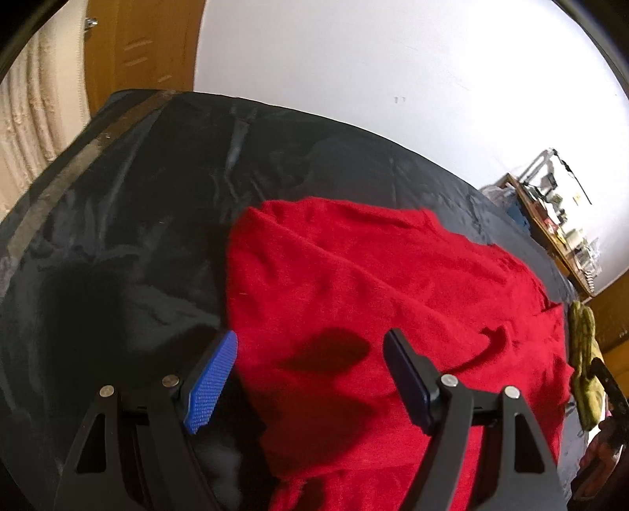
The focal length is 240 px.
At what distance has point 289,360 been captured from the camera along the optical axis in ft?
0.43

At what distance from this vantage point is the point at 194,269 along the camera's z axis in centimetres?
15.3

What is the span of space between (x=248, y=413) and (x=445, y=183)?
0.39 meters

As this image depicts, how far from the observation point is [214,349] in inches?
3.66

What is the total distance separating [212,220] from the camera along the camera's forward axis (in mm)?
175

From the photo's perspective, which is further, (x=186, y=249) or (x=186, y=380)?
(x=186, y=249)

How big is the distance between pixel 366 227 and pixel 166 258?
0.529ft

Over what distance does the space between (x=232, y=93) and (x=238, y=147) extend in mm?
1386

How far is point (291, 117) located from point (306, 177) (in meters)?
0.13

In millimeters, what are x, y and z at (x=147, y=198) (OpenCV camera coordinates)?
(-141, -58, 165)

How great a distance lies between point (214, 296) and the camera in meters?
0.15

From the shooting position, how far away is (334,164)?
0.837 feet

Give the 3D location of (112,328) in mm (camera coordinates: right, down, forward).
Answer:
(-131, 40, 114)

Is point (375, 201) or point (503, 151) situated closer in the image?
point (375, 201)

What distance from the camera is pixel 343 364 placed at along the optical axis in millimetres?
130

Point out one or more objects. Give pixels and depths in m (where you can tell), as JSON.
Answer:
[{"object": "curtain", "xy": [39, 97]}, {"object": "black sheet", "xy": [118, 236], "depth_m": 0.142}, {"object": "yellow garment", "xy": [585, 354]}, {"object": "red sweater", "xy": [372, 298], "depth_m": 0.154}]

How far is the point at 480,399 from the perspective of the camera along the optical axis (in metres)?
0.06

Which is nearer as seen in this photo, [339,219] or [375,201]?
[339,219]
